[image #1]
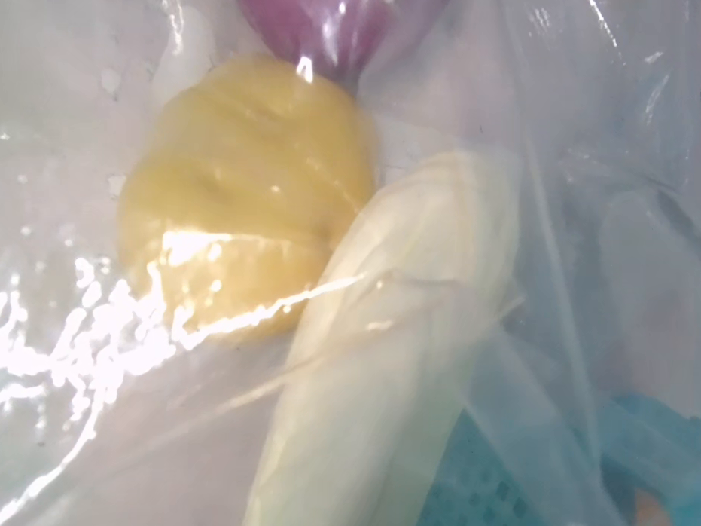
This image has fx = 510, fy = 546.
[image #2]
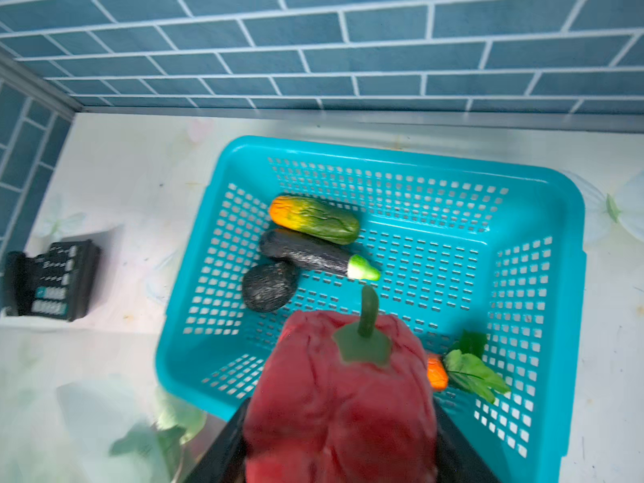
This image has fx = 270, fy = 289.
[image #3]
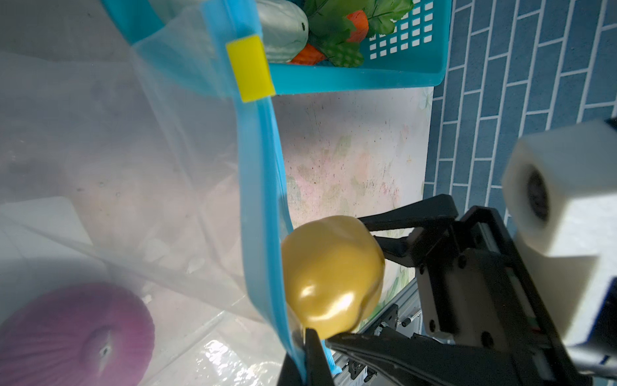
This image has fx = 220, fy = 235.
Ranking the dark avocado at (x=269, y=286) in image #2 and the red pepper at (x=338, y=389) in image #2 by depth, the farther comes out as the dark avocado.
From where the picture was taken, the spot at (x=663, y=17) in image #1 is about 27 centimetres away.
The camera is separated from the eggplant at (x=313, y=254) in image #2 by 33 centimetres.
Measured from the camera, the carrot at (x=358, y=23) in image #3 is 26 centimetres away.
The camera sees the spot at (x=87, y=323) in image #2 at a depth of 45 centimetres.
